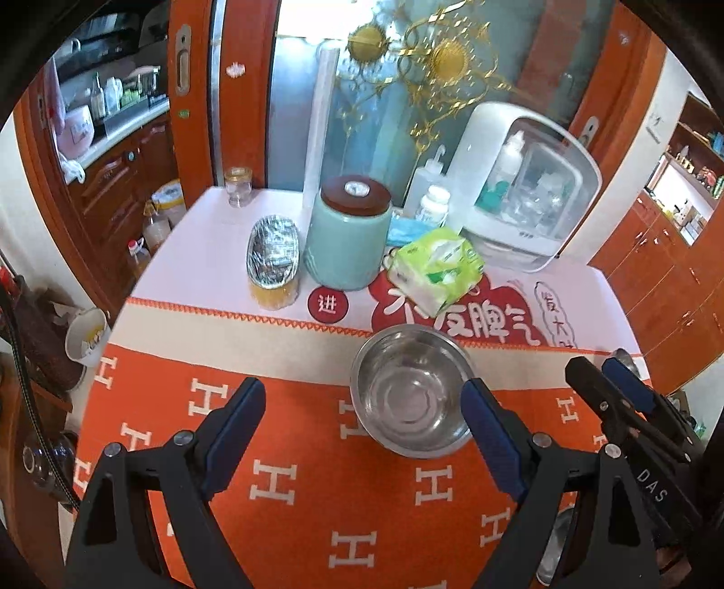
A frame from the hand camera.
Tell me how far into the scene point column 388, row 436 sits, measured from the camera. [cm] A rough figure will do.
approx. 28 cm
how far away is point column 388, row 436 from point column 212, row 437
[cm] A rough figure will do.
approx. 24 cm
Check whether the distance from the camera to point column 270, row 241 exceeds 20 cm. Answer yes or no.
yes
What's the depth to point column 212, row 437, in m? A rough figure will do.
approx. 0.07 m
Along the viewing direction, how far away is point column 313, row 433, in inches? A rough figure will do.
approx. 11 in
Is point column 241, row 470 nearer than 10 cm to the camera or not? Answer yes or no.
no
